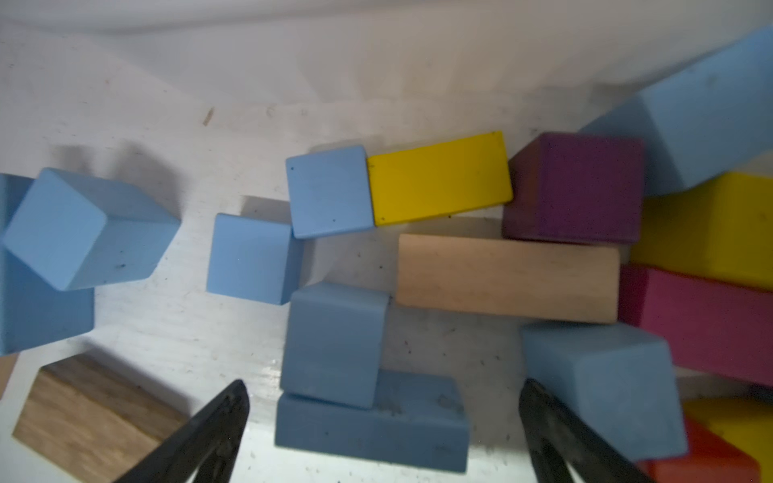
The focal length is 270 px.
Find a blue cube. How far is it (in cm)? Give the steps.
Pixel: (334, 343)
Edge pixels: (286, 336), (381, 350)
Size in pixels = √((381 - 286)² + (350 - 336)²) = 96 px
Real size ≈ 3.0 cm
Depth = focal length · real size / size in pixels = 270 · 3.0 / 96 = 8.4 cm
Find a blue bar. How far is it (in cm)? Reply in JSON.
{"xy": [372, 431], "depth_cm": 8.4}
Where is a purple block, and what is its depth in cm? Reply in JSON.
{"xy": [573, 188], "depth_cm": 7.9}
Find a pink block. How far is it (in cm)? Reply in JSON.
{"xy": [702, 327], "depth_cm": 8.7}
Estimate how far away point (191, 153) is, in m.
0.119
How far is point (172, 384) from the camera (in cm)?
11.9
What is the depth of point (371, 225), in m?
0.098
